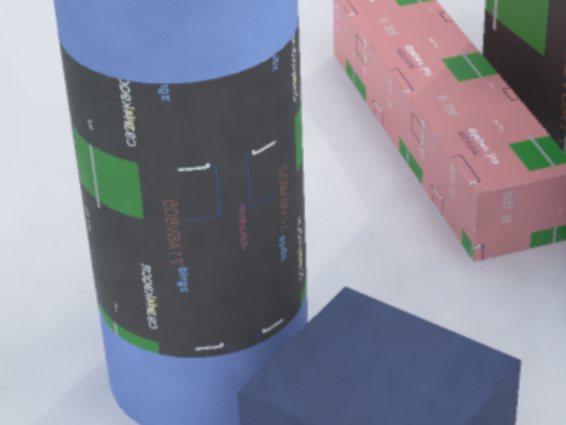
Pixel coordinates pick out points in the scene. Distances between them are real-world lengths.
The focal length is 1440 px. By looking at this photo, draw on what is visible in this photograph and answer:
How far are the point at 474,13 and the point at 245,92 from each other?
1.139ft

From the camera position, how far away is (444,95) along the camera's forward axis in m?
0.63

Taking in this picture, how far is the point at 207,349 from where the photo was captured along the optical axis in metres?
0.49

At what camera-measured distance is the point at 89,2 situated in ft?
1.38

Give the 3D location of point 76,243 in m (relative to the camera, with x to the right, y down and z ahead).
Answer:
(-0.087, 0.013, 0.613)

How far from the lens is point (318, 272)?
0.59 meters

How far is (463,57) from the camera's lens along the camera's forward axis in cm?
65.4

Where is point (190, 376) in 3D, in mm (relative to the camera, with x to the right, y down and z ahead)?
(-32, 57, 500)

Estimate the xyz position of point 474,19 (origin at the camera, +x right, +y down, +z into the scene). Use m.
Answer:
(0.101, -0.101, 0.754)

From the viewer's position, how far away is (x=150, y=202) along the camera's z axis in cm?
45.6

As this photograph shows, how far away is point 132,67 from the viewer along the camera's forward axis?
1.402ft

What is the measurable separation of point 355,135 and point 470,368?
0.22m

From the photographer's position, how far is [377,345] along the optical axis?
0.48 meters

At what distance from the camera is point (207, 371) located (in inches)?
19.64
